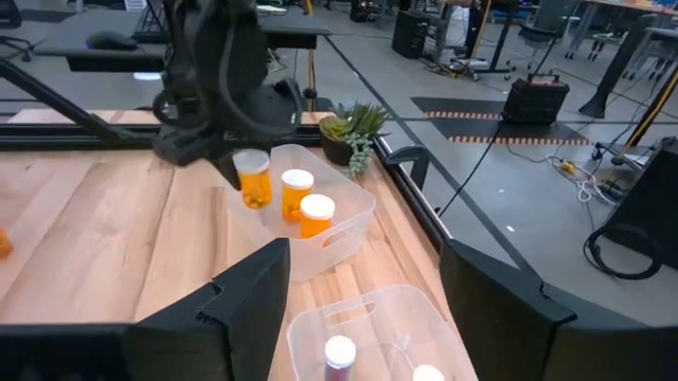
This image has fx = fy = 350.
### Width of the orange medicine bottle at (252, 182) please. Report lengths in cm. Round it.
3

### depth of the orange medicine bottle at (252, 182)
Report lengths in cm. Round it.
42

